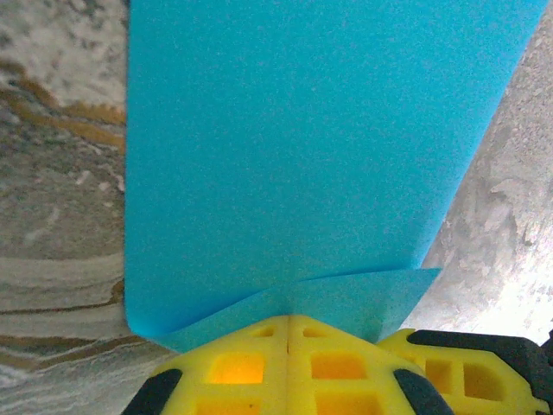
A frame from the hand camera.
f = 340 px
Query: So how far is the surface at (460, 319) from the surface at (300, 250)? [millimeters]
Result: Close to 165 mm.
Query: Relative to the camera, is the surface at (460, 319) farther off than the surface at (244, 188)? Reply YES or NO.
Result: YES
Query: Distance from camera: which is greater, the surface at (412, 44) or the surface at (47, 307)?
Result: It's the surface at (412, 44).
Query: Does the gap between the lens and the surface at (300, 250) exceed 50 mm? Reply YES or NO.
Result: YES
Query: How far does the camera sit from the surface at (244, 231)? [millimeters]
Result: Maybe 70 mm.
